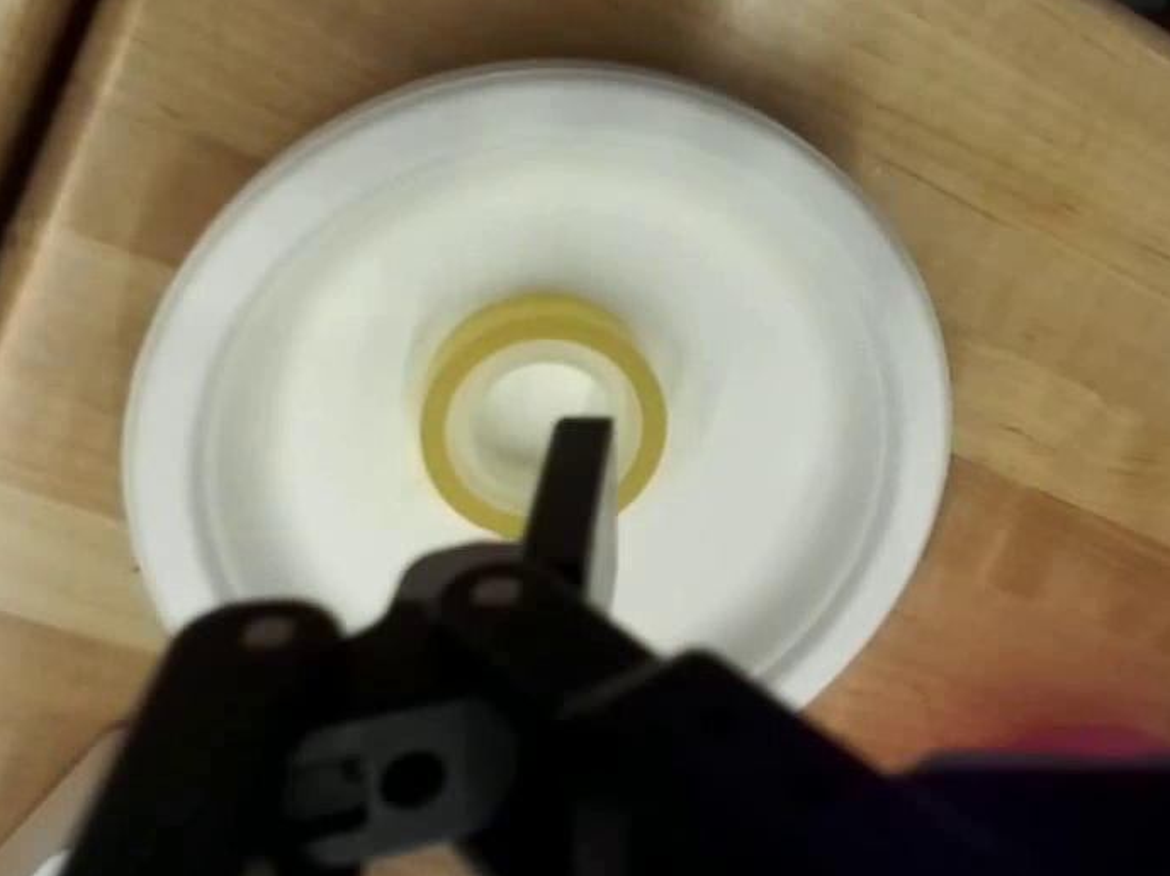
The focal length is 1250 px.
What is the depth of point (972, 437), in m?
0.282
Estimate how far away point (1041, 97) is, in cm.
25.7
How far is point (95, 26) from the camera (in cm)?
21.5
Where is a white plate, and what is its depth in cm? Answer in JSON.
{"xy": [814, 393], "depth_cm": 25.3}
